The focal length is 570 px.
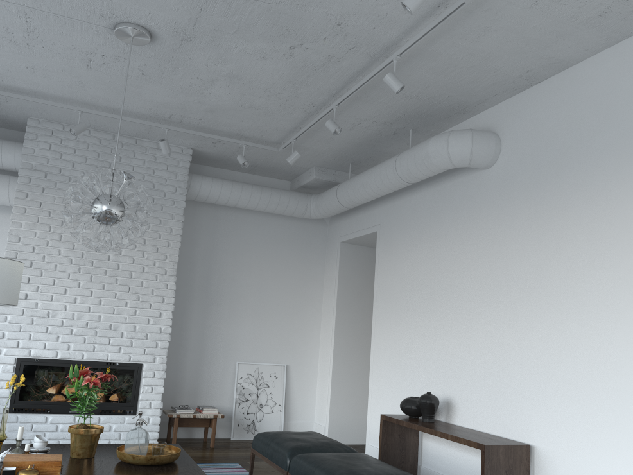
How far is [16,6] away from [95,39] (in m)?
0.53

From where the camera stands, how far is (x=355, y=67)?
424 centimetres

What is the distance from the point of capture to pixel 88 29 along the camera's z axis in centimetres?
398

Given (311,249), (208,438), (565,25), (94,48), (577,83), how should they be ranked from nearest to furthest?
(565,25), (577,83), (94,48), (208,438), (311,249)

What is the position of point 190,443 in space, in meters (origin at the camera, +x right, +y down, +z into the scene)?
(-1.37, 2.25, 6.21)

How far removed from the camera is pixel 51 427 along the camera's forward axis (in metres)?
5.47

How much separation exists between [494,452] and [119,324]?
386 centimetres

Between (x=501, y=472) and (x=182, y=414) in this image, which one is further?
(x=182, y=414)

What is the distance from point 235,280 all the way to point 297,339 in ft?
3.58

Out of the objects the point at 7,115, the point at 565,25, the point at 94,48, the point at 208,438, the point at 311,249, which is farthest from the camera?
the point at 311,249

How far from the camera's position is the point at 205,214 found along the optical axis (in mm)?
6949

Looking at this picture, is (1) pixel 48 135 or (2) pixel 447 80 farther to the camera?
(1) pixel 48 135

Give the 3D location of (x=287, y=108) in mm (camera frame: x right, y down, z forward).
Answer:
(-256, -1154, 5103)

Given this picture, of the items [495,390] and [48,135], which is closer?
[495,390]

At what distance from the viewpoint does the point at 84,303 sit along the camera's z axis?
574 centimetres

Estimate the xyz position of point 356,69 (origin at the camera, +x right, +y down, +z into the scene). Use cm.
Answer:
(30, -126, 427)

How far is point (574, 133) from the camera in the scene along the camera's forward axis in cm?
389

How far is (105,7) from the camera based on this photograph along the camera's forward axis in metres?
3.69

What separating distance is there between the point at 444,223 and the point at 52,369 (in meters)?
4.01

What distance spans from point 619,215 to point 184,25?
306 centimetres

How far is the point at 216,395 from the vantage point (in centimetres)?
671

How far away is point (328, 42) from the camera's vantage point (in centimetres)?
391

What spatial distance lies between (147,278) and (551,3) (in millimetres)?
4513
